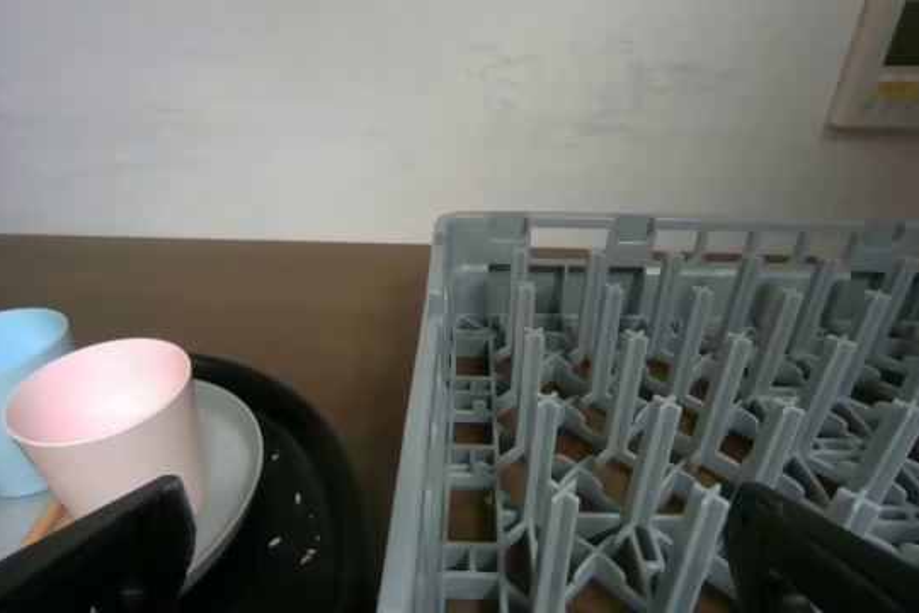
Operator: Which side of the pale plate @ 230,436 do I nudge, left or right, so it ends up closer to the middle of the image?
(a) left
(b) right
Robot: a
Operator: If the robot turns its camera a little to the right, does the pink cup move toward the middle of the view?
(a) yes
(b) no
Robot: b
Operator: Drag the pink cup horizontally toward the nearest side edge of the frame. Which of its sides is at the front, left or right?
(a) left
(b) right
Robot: a
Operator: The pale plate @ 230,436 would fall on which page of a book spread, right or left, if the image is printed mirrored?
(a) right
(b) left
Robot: a
